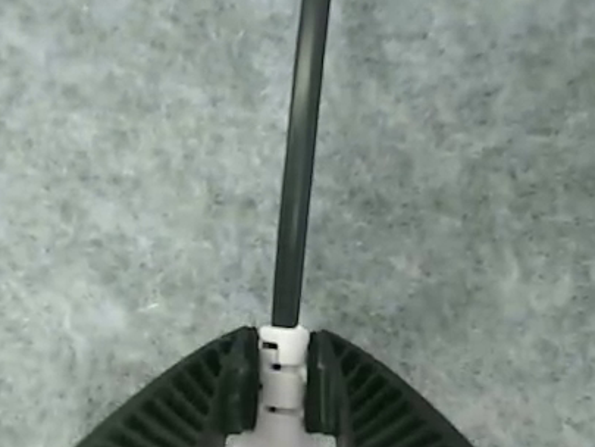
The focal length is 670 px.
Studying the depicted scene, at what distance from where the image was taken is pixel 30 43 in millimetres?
138

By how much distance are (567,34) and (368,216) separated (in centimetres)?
5.5

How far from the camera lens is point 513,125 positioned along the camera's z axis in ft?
0.459

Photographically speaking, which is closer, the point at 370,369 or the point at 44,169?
the point at 370,369

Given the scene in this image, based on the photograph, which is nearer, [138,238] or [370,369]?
[370,369]

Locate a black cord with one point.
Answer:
[304,112]

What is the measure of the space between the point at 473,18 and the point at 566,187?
0.133 feet

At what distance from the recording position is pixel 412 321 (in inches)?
5.69

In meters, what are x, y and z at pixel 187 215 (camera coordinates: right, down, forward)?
(-0.023, -0.002, 0.142)

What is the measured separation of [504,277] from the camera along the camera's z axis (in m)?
0.143

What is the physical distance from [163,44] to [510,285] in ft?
0.292

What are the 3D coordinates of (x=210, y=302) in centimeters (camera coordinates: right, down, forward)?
(-1.9, 1.7, 14.4)

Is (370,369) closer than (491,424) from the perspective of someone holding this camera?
Yes

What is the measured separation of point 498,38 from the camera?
13.8cm

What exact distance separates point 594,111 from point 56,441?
13.6 centimetres

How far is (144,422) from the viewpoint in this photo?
0.098 metres

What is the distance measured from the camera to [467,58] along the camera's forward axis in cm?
13.9

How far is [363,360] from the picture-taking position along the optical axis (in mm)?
116
